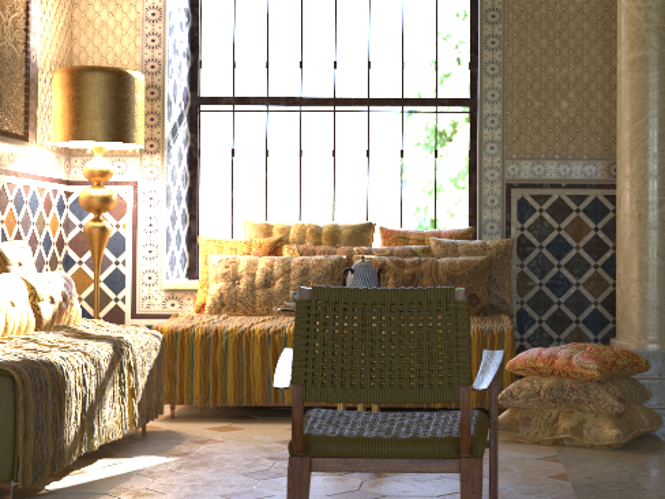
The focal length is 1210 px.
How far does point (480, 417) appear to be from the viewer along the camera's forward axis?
4907 millimetres

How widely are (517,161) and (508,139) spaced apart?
0.69 feet

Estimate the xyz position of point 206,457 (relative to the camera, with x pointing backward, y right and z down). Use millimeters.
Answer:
(-7904, -798, 1331)

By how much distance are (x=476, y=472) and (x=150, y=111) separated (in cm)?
722

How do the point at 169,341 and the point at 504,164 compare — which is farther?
the point at 504,164

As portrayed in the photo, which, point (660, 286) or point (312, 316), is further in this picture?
point (660, 286)

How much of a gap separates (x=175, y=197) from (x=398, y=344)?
7.30m

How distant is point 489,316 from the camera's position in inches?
392

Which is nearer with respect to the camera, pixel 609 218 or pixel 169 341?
pixel 169 341

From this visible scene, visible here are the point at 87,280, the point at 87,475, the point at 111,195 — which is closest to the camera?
the point at 87,475

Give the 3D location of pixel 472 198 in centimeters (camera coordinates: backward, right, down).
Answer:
(-1164, 136, -50)

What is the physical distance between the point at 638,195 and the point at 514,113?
1538mm

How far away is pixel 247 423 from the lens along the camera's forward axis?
942 centimetres

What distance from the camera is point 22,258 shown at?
853 centimetres

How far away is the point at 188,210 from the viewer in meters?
11.9

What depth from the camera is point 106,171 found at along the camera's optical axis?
1020 cm

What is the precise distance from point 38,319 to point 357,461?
416 centimetres

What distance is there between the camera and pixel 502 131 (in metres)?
10.7

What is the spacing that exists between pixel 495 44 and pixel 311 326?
6.82 meters

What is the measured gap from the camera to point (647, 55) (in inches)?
379

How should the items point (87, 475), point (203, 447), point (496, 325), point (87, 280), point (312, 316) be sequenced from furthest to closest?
1. point (87, 280)
2. point (496, 325)
3. point (203, 447)
4. point (87, 475)
5. point (312, 316)

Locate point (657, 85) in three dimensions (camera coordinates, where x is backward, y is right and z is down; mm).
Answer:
(-9608, 2646, -1339)

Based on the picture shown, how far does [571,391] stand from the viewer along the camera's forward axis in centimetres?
824
